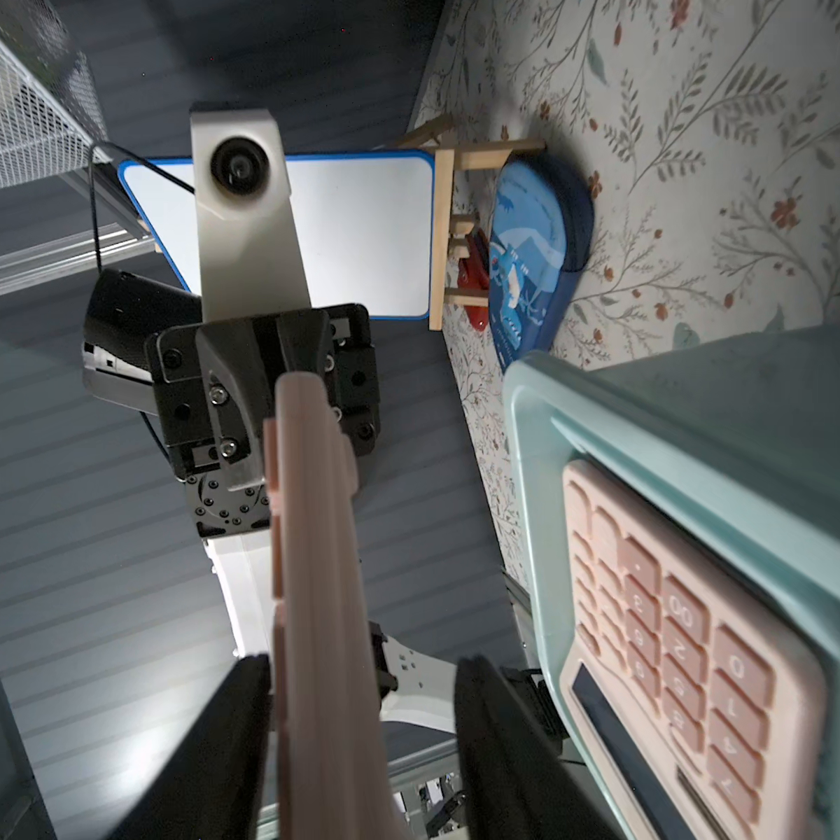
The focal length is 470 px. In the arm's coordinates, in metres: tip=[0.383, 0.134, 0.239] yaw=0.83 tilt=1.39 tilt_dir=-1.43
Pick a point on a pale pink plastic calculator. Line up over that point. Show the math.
Pale pink plastic calculator: at (711, 684)
Spot straight below the gripper: (778, 543)
Gap right in the picture: about 0.048 m (as if seen from straight overhead; perspective puts the point's pixel left of the landing spot)
Gap up in the picture: about -0.067 m
Picture right, in the arm's axes = (cos(yaw), sin(yaw)) = (cos(0.83), sin(0.83)) = (0.675, 0.738)
Picture up, in the arm's axes = (-sin(yaw), cos(yaw)) = (-0.738, 0.675)
Move = gap right * picture right + gap up * picture up = 0.048 * (0.675, 0.738) + (-0.067) * (-0.738, 0.675) = (0.082, -0.010) m
Target = tip + move = (0.383, 0.134) + (0.082, -0.010) = (0.465, 0.124) m
Length of the move = sqrt(0.082^2 + (-0.010)^2) = 0.083 m
Lined up before moving (within 0.02 m)? 0.083 >= 0.02, so no
